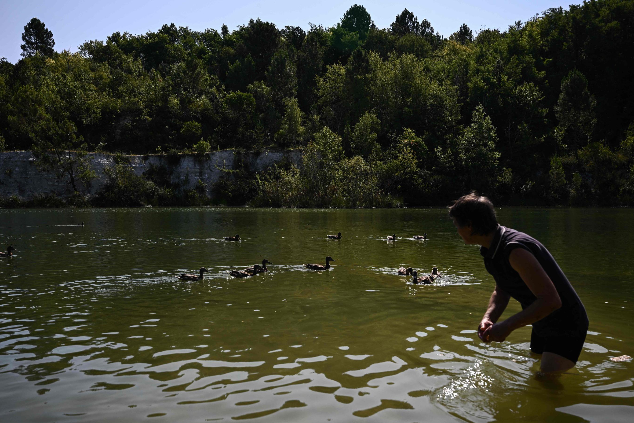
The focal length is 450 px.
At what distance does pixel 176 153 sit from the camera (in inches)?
2904

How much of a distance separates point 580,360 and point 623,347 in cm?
125

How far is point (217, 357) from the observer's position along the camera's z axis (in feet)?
22.2

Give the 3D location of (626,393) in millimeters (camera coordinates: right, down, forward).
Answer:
(3764, 2210, 5464)

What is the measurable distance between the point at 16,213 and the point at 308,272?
1833 inches

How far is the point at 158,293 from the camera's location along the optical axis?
38.1 ft

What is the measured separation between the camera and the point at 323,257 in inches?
711

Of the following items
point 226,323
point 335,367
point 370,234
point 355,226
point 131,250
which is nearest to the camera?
point 335,367

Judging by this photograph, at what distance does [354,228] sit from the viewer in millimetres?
31029

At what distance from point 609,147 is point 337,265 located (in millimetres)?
72739

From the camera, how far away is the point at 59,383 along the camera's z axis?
5814 mm

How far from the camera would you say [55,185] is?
222 feet

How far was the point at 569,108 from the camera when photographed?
72.1 meters

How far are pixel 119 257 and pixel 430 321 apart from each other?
13.8m

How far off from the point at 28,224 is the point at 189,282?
28.1 metres

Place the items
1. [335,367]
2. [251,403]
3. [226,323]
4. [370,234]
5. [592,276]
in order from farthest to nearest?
[370,234], [592,276], [226,323], [335,367], [251,403]

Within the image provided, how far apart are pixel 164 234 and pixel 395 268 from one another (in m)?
16.8

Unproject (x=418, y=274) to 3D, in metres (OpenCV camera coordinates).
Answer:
(3.25, 2.01, 14.39)

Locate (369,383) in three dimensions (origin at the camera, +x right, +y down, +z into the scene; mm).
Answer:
(677, 2215, 5782)

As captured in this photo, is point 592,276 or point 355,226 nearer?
point 592,276

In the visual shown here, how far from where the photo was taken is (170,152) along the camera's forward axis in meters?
74.3

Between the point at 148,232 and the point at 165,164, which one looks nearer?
the point at 148,232

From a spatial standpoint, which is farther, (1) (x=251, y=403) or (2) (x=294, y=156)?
(2) (x=294, y=156)
